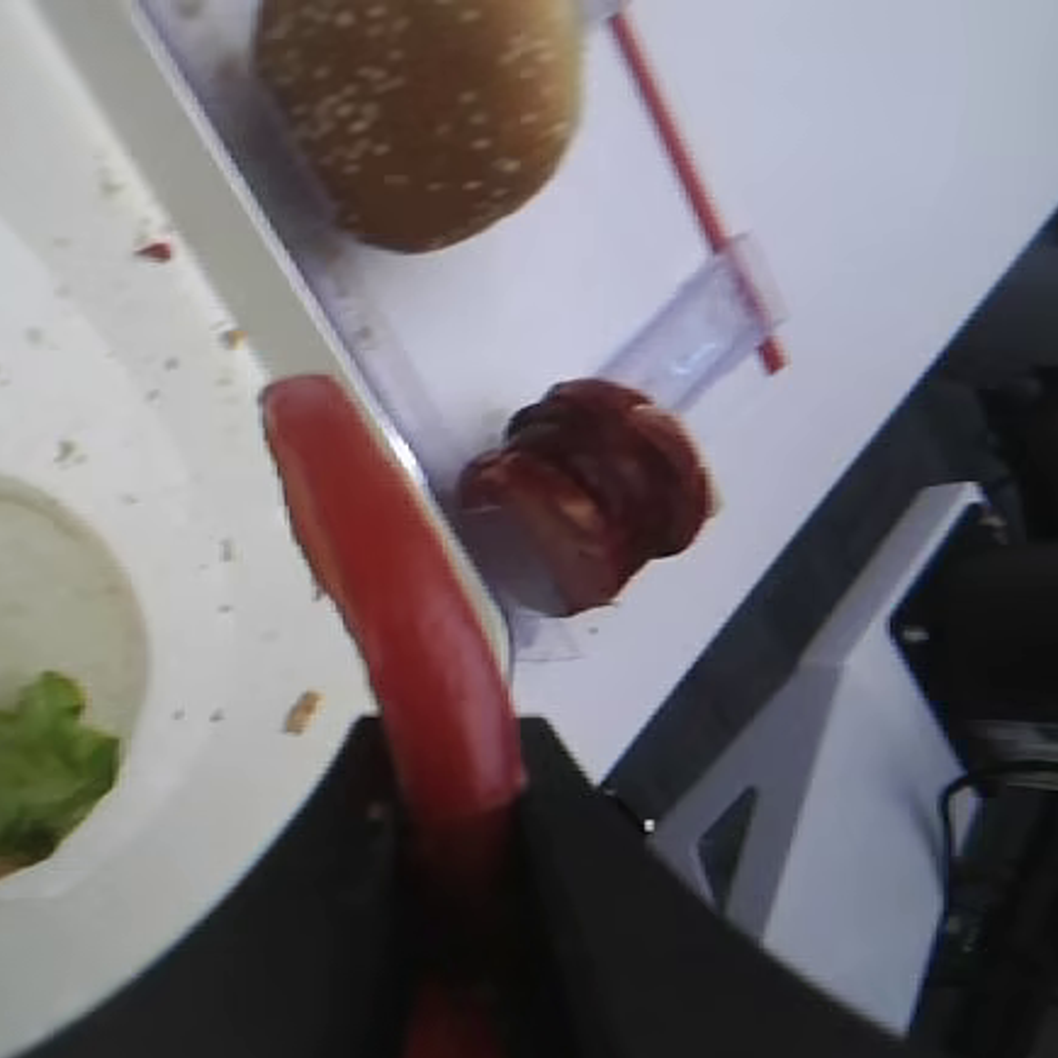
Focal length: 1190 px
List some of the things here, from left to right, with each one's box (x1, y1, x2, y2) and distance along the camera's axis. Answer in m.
- clear plastic tube: [601, 236, 781, 413]; 0.436 m
- red stick: [610, 12, 788, 375]; 0.457 m

